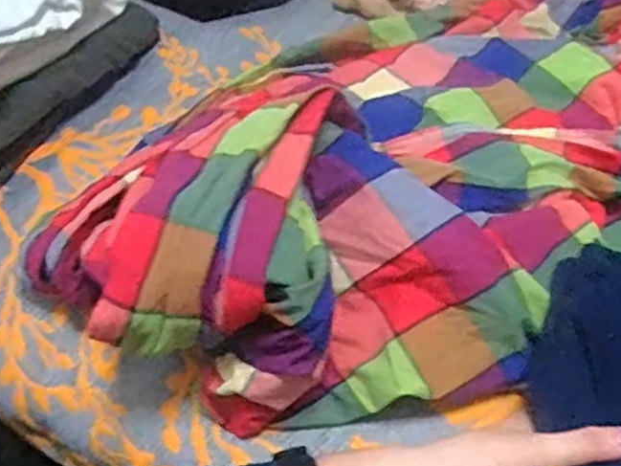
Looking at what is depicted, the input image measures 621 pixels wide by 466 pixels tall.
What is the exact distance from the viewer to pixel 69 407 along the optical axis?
57.4 centimetres

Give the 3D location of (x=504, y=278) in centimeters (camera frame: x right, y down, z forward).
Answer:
(14.4, 3.4, 50.6)

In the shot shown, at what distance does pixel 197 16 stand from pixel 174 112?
177 mm

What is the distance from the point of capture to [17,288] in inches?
23.24

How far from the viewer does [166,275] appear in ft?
1.410

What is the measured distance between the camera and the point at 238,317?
0.443 meters

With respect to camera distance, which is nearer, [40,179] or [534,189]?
[534,189]

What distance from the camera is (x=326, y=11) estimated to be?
87.9 cm

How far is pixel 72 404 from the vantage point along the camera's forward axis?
1.882 feet

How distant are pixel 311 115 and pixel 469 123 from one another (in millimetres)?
191

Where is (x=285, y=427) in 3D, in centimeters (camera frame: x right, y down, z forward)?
(-1.8, 14.6, 52.8)

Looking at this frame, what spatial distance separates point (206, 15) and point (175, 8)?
0.039 metres

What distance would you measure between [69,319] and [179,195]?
0.673 ft

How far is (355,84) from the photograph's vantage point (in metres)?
0.687

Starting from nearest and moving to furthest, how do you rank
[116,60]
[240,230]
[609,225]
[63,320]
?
[240,230]
[63,320]
[609,225]
[116,60]

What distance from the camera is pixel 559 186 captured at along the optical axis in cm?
56.8

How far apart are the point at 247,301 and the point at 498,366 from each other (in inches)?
8.07

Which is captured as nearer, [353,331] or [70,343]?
[353,331]

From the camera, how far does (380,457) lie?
0.387 metres

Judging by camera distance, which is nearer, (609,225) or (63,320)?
(63,320)

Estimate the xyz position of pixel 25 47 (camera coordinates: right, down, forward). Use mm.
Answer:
(-268, -176, 693)

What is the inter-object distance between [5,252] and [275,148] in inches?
12.14

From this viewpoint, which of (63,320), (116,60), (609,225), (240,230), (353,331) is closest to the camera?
(240,230)
